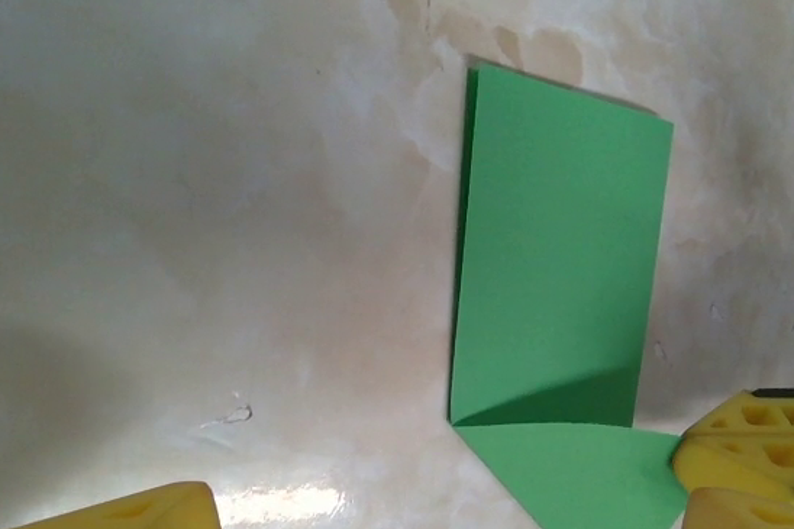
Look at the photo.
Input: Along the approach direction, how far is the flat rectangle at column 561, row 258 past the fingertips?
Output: Approximately 4.2 inches.
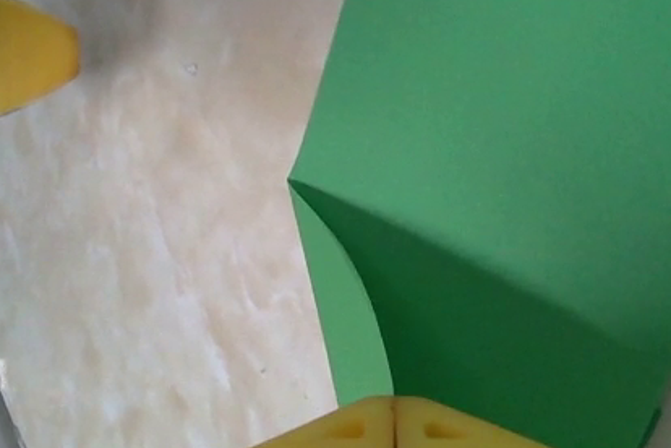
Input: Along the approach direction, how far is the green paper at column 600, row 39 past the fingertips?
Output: Approximately 1.6 inches.
